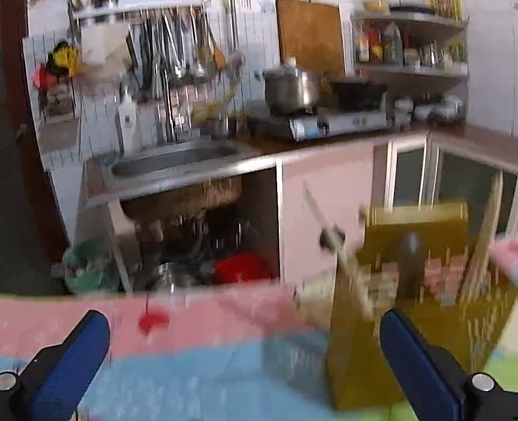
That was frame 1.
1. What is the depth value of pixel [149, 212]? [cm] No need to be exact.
104
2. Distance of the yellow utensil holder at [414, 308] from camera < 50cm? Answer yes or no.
Yes
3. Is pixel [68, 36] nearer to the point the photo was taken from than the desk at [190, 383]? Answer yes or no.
No
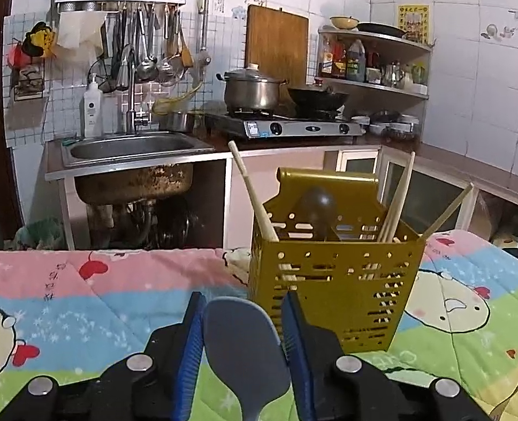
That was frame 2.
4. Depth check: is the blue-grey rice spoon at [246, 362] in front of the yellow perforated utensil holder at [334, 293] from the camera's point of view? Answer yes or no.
Yes
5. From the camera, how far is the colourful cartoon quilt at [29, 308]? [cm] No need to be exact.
31
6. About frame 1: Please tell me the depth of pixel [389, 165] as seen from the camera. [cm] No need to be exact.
141
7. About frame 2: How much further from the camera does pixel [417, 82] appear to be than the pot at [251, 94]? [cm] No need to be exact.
52
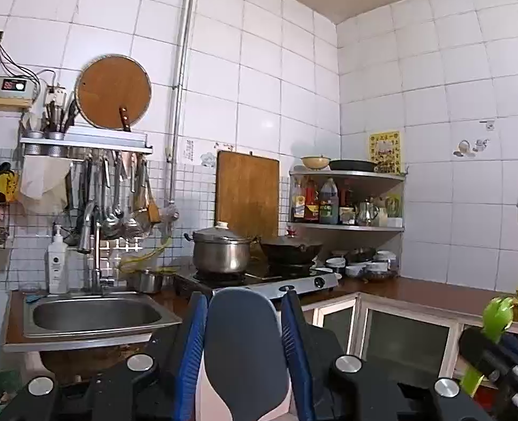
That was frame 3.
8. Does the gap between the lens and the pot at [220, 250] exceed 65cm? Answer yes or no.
Yes
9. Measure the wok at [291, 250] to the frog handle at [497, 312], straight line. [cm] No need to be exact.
140
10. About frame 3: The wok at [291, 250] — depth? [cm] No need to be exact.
153
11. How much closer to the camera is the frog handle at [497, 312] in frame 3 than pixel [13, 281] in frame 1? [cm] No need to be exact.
116
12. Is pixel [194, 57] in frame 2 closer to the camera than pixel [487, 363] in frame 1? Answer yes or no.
No
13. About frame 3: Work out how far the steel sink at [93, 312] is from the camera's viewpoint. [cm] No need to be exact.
103
